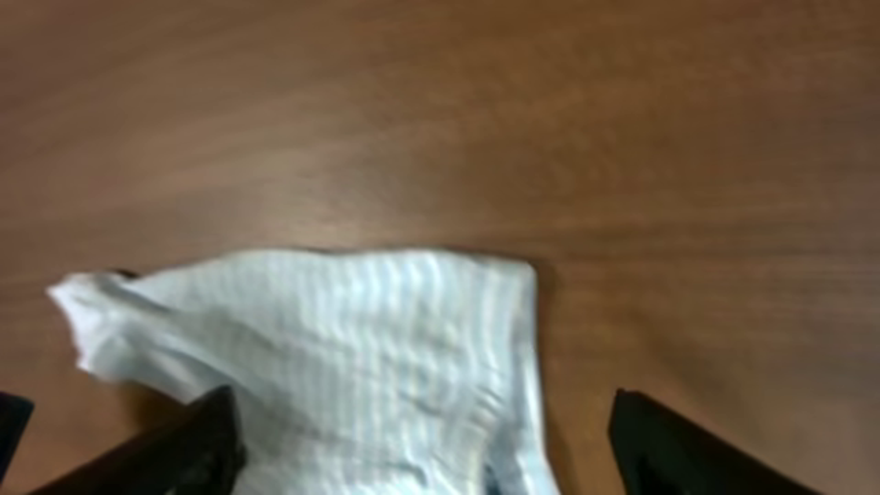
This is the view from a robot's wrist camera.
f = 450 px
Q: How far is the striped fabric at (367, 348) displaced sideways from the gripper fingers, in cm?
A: 3.3 cm to the left, approximately.
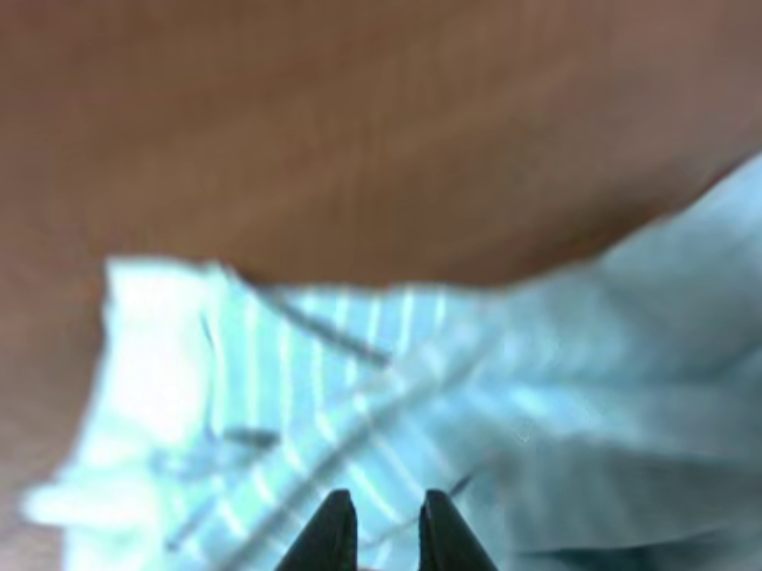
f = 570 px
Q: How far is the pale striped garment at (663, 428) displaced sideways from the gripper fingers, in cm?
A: 8.1 cm to the right, approximately.
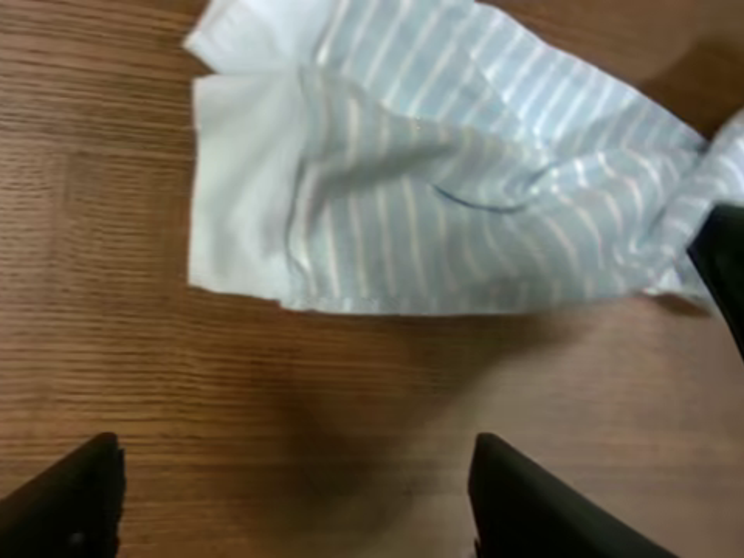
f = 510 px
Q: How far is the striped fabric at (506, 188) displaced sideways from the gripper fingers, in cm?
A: 7.9 cm to the right, approximately.
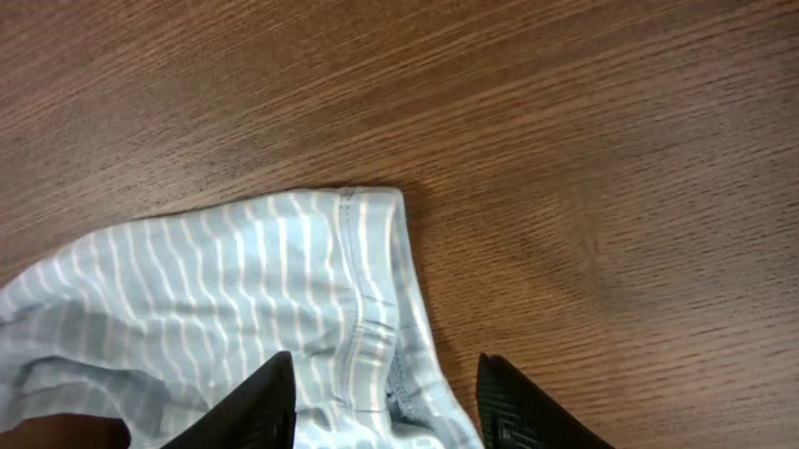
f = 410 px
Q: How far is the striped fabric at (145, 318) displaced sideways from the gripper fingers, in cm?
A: 12.1 cm to the left, approximately.
